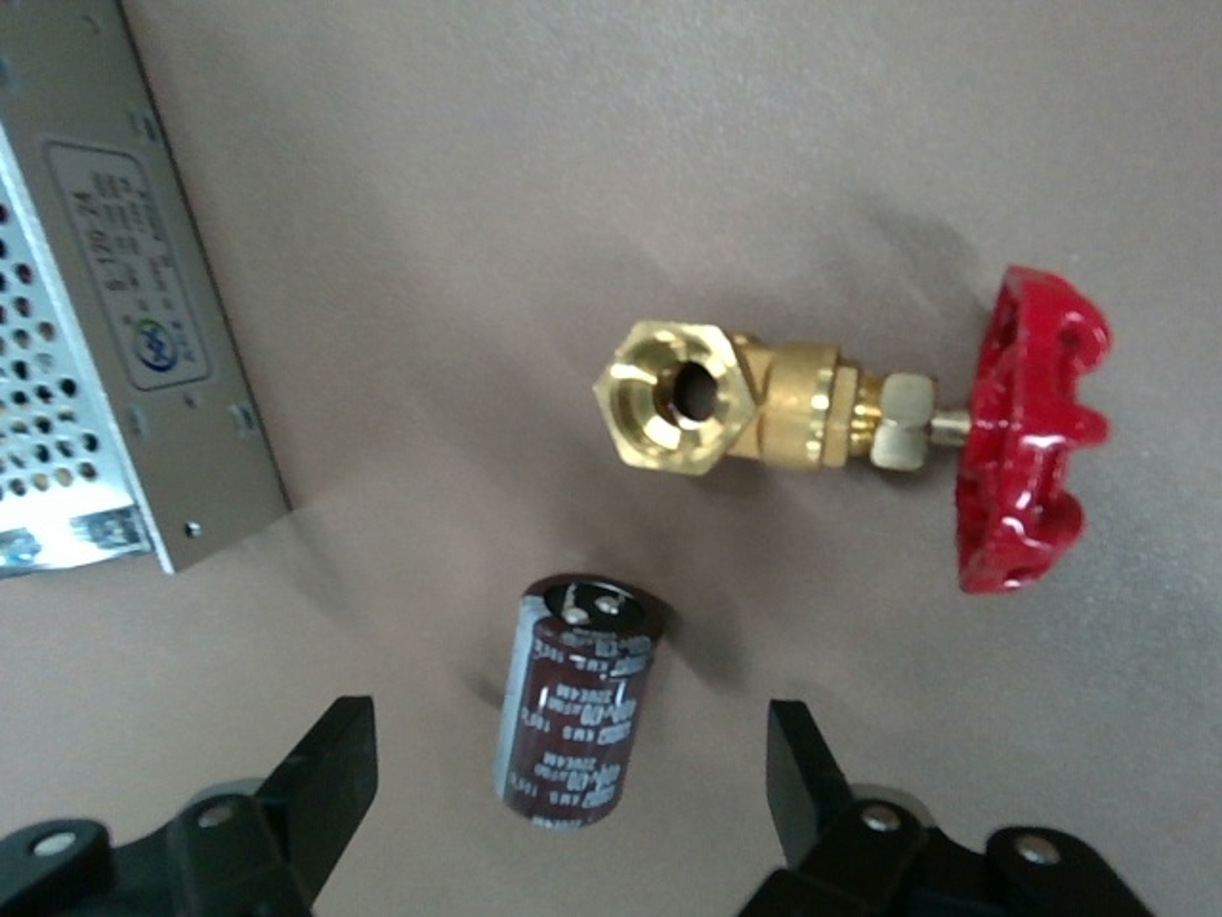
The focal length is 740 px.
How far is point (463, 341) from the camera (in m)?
0.161
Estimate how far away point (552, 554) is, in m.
0.170
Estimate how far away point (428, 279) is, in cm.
15.9
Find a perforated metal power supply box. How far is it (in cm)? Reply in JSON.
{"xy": [134, 447], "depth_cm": 14.0}
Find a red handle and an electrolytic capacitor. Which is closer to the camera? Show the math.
Red handle: at (1045, 339), depth ≈ 10.1 cm
Electrolytic capacitor: at (587, 629), depth ≈ 14.7 cm
Comparison: 10.1 < 14.7
Closer: red handle
